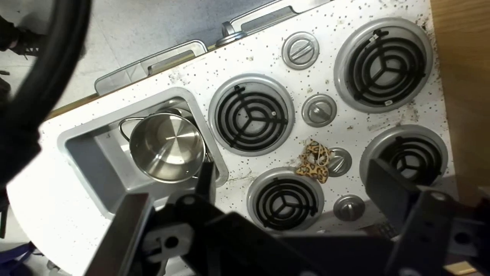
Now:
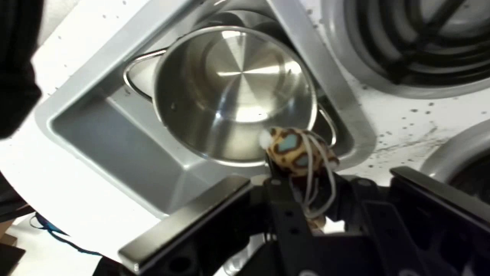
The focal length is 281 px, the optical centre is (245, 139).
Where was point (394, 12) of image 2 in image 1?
[231, 123]
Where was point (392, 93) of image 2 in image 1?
[233, 152]
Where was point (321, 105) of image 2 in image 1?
[207, 154]
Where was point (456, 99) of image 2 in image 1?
[256, 158]
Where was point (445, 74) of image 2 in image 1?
[249, 147]
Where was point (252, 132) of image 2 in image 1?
[175, 165]
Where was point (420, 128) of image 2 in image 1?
[245, 171]
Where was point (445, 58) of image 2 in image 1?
[248, 141]
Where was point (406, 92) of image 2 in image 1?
[238, 152]
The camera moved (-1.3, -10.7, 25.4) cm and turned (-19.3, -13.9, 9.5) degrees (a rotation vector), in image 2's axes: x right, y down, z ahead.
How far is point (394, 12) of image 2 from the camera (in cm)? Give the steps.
Same point in image 1: (231, 123)
Lens distortion: small
With the camera's turn undone = (231, 123) rotated by (19.3, 13.9, -9.5) degrees = (291, 18)
Shift in x = 291 - 394 = -103 px
Pixels from centre = 291 - 245 = 46 px
Depth = (focal length × move right - pixels from centre × move ahead) / shift = (281 × (-1.3) - 46 × 25.4) / (-103) = (-365.3 - 1168.4) / (-103) = -1533.7 / (-103) = 14.9 cm
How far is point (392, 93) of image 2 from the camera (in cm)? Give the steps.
Same point in image 1: (233, 152)
Lens distortion: small
With the camera's turn undone = (233, 152) rotated by (19.3, 13.9, -9.5) degrees = (297, 50)
Shift in x = 297 - 392 = -95 px
Pixels from centre = 297 - 245 = 52 px
Depth = (focal length × move right - pixels from centre × move ahead) / shift = (281 × (-1.3) - 52 × 25.4) / (-95) = (-365.3 - 1320.8) / (-95) = -1686.1 / (-95) = 17.7 cm
